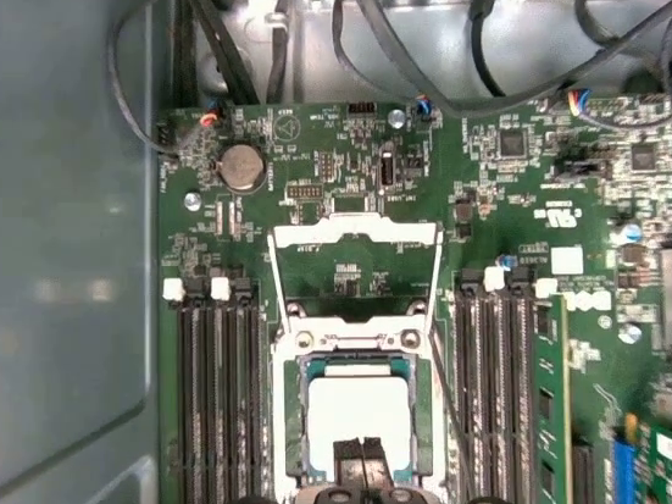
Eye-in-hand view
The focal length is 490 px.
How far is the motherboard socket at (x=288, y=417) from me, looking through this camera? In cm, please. That's 21.5 cm.
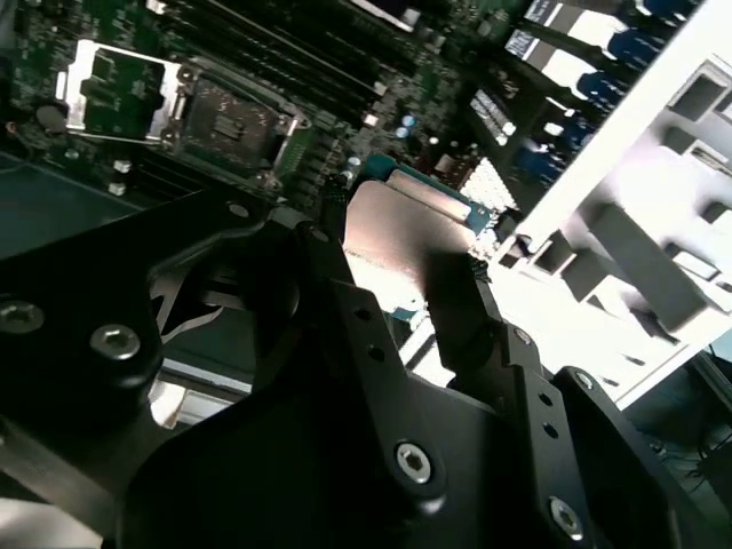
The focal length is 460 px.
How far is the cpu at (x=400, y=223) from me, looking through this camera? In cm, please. That's 14.0 cm.
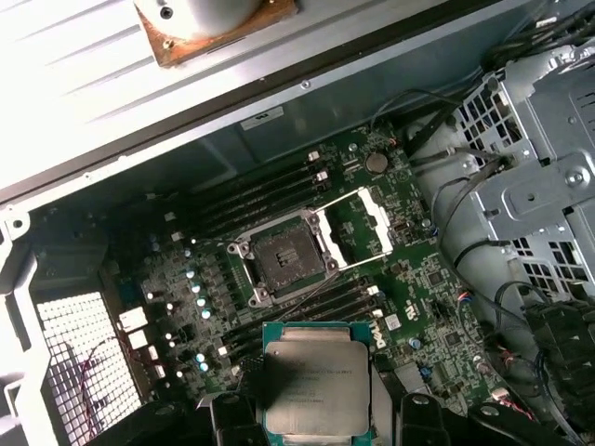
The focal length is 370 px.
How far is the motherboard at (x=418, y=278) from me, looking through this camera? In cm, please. That's 34.9 cm.
